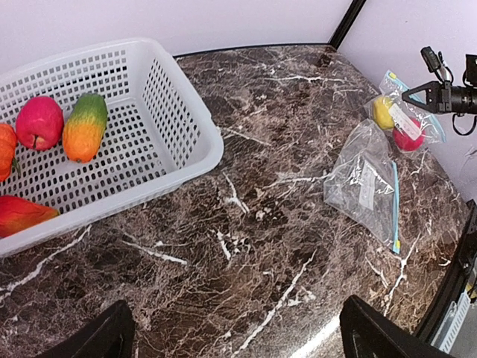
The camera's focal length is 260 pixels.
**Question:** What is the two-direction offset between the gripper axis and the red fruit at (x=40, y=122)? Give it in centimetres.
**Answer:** Left 25 centimetres, up 5 centimetres.

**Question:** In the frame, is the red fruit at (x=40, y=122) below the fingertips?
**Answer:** No.

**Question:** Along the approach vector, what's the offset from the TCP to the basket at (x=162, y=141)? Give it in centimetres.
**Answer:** 28 centimetres.

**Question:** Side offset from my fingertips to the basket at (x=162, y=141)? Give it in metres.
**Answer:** Left 0.10 metres.

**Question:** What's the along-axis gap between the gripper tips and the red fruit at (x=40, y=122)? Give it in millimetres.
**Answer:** 208 millimetres.

